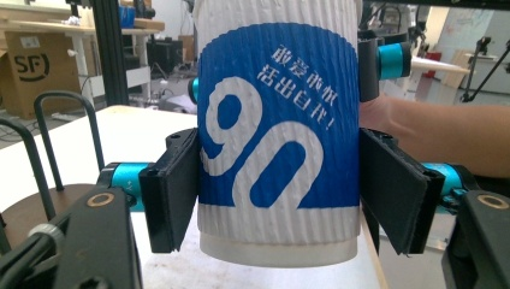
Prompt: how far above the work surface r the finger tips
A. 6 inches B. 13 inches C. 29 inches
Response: A

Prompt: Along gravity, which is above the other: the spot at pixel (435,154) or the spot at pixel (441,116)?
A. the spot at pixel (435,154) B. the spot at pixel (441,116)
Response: B

